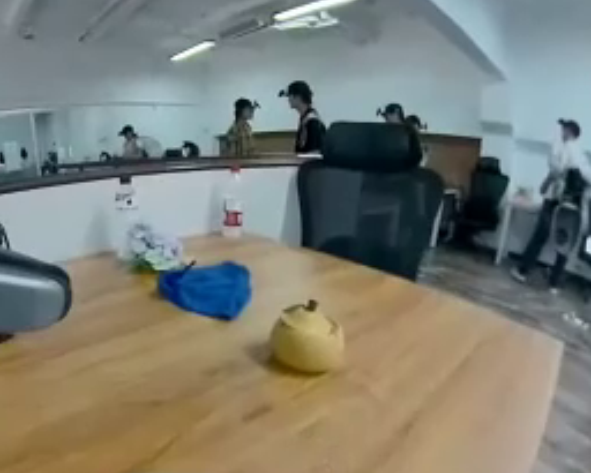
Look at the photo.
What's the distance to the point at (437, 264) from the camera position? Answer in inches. 156 inches
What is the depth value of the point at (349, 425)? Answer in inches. 15 inches
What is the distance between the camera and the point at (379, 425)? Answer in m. 0.38 meters
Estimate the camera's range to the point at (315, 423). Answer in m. 0.37 meters
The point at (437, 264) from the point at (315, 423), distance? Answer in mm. 3898 millimeters
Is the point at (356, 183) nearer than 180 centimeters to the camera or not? Yes
